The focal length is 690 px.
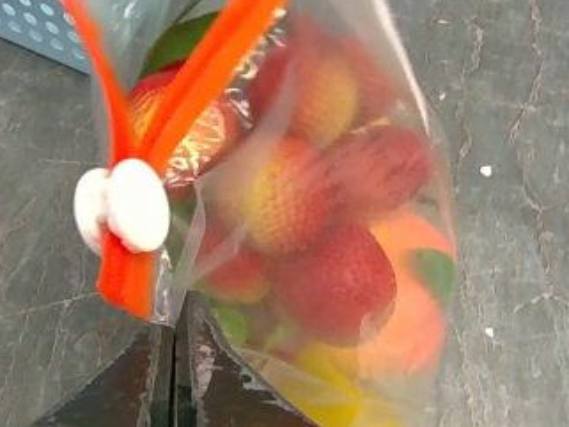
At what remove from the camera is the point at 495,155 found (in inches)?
16.87

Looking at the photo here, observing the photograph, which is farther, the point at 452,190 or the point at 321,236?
the point at 452,190

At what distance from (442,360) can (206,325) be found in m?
0.271

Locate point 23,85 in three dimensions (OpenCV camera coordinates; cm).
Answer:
(-15.9, -7.8, 40.5)

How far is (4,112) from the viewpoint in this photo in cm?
39.6

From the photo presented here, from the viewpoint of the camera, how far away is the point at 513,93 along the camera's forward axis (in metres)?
0.451

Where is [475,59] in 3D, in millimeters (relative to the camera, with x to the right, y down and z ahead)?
(119, -98, 459)

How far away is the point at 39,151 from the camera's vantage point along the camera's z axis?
0.388 metres

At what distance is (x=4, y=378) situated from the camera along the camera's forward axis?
1.083 feet

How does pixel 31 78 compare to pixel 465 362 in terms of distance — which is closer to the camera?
pixel 465 362

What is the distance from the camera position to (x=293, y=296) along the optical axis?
223mm

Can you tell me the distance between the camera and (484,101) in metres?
0.445

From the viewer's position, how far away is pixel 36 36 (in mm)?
393

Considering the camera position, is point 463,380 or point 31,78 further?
point 31,78

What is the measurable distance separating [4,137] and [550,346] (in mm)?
322

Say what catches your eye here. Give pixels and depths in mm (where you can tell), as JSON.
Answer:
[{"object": "food", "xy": [312, 231]}, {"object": "zipper", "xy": [202, 57]}, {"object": "white slider", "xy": [123, 208], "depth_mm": 114}]

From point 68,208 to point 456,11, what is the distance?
0.934ft

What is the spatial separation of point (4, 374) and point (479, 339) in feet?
0.803
